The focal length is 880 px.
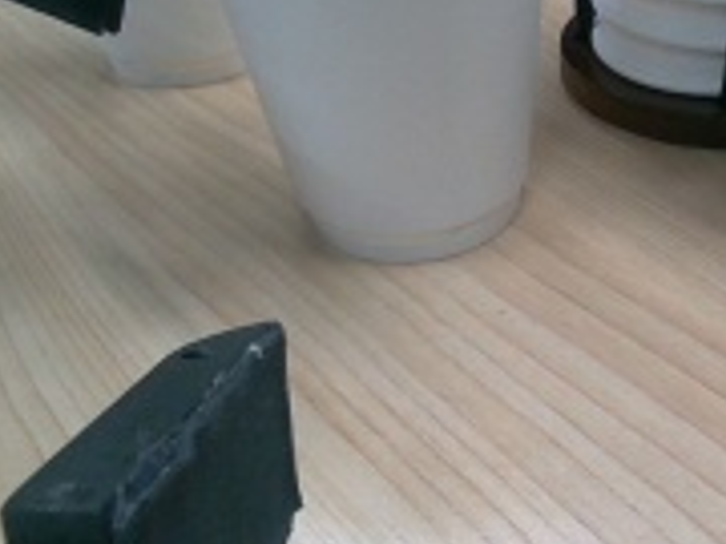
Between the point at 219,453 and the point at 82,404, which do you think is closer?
the point at 219,453

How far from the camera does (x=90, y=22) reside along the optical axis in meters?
0.225

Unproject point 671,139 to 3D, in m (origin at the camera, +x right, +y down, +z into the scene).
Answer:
(0.092, -0.040, 0.254)

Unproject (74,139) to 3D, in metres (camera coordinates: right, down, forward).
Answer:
(-0.088, -0.041, 0.304)

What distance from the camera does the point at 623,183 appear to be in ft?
0.795

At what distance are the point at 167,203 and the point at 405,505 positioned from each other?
0.132m

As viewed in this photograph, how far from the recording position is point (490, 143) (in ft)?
0.690

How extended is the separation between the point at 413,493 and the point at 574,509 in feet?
0.103

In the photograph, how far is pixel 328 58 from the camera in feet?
0.634

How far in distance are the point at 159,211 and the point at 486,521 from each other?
14.2cm

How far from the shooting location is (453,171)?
0.211 metres

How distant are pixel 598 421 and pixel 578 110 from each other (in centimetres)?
13.4

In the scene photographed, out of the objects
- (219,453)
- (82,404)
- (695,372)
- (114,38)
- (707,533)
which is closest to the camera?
(219,453)

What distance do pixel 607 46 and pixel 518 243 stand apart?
0.281 feet

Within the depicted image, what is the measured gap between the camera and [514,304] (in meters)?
0.209

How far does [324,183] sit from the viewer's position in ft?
0.719

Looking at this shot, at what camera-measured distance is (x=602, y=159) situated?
0.832 feet

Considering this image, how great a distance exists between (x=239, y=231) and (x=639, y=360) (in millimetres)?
115

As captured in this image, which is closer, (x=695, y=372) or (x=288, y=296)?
(x=695, y=372)

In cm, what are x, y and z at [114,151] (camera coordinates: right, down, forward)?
(-7.3, -3.7, 29.4)

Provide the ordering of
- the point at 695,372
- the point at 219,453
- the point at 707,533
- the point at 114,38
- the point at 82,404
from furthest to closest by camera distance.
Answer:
the point at 114,38 > the point at 82,404 > the point at 695,372 > the point at 707,533 > the point at 219,453

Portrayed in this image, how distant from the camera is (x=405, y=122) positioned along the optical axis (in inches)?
7.90
